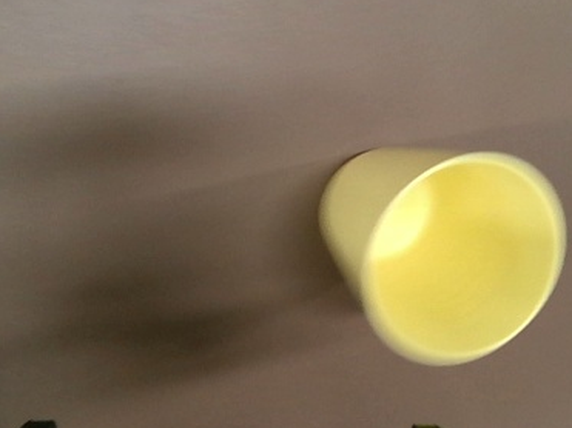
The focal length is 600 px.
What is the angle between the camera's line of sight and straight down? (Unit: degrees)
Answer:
21°.
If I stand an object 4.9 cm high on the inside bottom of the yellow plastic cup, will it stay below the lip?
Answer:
Yes.
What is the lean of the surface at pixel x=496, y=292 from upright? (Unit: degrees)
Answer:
12°.
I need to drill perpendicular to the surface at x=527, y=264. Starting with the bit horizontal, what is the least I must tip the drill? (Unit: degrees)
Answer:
14°.
